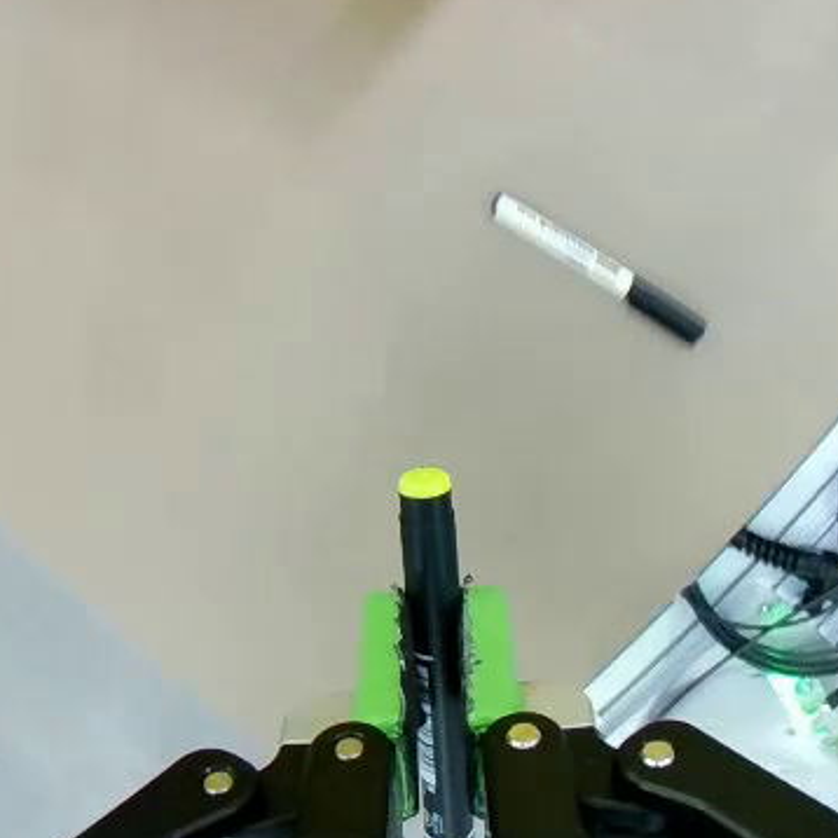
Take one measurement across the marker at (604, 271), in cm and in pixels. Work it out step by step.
True size ≈ 14.1 cm
Endpoints: (492, 200), (703, 334)
Apparent size = √((703 - 492)² + (334 - 200)²) = 250 px
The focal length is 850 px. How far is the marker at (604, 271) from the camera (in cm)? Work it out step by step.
Distance from the camera = focal length × true size / apparent size = 850 × 14.1 / 250 = 47.9 cm
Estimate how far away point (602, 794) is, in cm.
9.8
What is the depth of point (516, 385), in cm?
48.1
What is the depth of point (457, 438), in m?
0.493
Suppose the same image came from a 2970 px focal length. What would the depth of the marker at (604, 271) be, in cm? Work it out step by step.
Distance from the camera = focal length × true size / apparent size = 2970 × 14.1 / 250 = 167.5 cm
